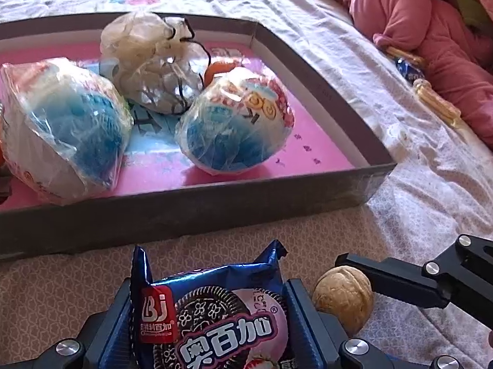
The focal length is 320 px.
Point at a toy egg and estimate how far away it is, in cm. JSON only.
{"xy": [239, 120], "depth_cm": 14.6}
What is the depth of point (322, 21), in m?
0.458
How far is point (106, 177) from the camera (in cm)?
9.9
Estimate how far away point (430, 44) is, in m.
0.480
